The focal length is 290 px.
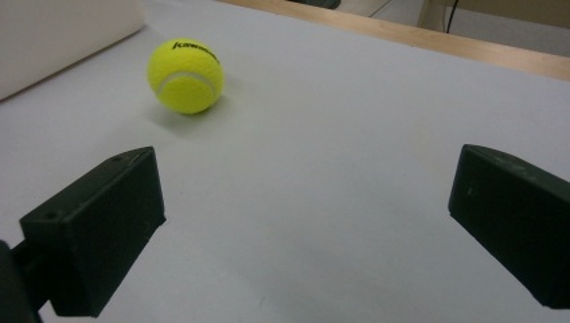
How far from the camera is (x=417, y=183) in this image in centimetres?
21.8

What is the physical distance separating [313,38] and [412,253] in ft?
0.983

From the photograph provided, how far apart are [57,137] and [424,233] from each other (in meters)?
0.324

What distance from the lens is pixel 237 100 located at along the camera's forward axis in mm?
298

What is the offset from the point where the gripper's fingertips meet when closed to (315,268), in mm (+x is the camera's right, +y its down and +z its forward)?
(10, 57, 66)

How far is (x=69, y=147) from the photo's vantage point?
263 mm

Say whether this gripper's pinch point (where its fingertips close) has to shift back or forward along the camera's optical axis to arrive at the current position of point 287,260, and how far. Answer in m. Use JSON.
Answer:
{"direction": "forward", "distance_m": 0.070}

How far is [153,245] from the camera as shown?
0.634 ft

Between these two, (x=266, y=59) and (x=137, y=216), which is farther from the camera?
(x=266, y=59)

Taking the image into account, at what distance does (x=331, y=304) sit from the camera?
164 mm

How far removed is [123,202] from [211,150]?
0.601 feet

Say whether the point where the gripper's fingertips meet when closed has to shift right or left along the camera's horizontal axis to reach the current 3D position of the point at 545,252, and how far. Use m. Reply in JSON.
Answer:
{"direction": "right", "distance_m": 0.049}

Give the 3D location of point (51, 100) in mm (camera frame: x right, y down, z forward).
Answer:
(-252, -68, 315)

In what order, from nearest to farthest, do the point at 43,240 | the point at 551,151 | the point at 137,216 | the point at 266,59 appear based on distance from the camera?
the point at 43,240 < the point at 137,216 < the point at 551,151 < the point at 266,59

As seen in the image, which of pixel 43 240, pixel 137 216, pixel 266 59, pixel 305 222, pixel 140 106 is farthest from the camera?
pixel 266 59

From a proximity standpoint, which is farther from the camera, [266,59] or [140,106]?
[266,59]

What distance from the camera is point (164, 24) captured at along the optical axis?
431 millimetres

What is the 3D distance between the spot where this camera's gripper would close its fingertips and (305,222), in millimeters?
94

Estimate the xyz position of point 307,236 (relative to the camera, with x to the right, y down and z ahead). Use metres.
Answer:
(0.015, 0.049, 0.193)

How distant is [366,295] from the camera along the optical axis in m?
0.166

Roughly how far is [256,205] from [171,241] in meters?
0.062

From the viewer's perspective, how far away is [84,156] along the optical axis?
0.834ft

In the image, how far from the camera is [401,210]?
203 mm

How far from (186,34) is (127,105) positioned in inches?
6.40

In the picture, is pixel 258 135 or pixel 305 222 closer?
pixel 305 222

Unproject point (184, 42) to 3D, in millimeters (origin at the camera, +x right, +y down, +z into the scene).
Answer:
(-85, -103, 249)

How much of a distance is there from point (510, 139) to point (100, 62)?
0.452 m
